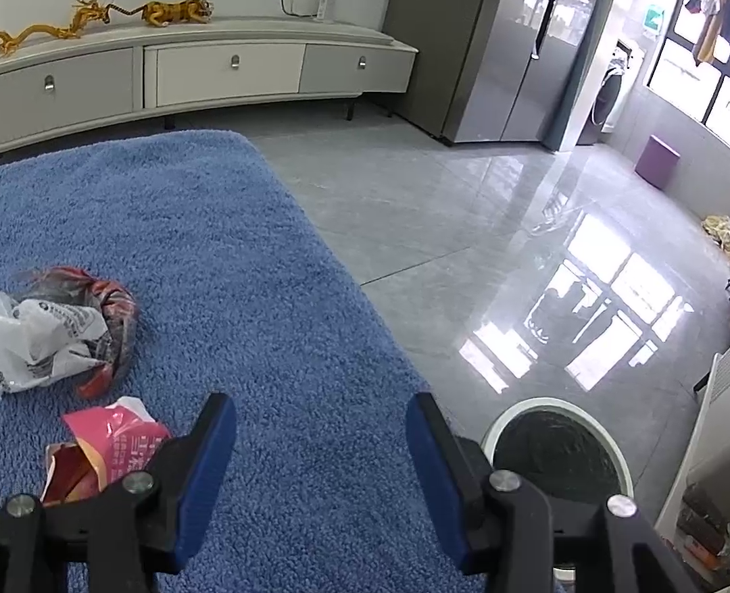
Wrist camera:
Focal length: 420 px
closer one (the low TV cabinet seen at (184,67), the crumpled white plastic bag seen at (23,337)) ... the crumpled white plastic bag
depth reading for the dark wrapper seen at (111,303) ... 189 millimetres
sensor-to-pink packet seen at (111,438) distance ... 137 millimetres
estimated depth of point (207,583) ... 128 millimetres
